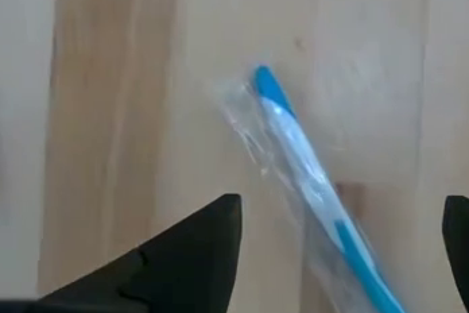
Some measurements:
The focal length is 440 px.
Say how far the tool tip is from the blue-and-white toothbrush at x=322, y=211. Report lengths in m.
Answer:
approx. 0.053 meters
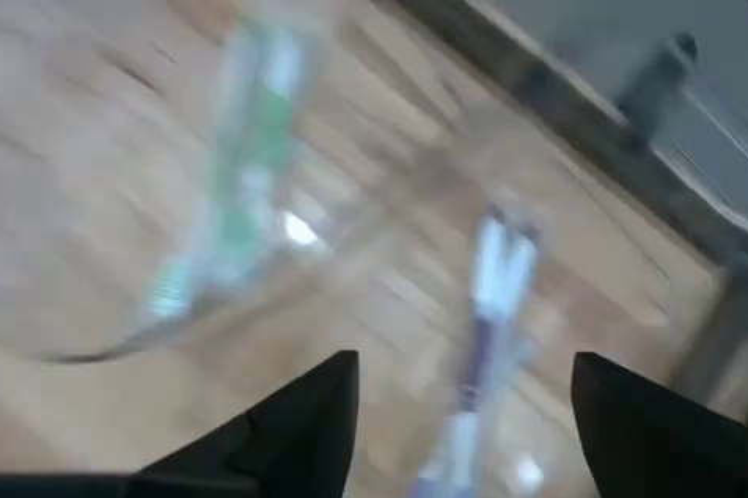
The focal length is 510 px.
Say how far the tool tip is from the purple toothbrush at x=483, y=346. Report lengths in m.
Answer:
approx. 0.191 meters
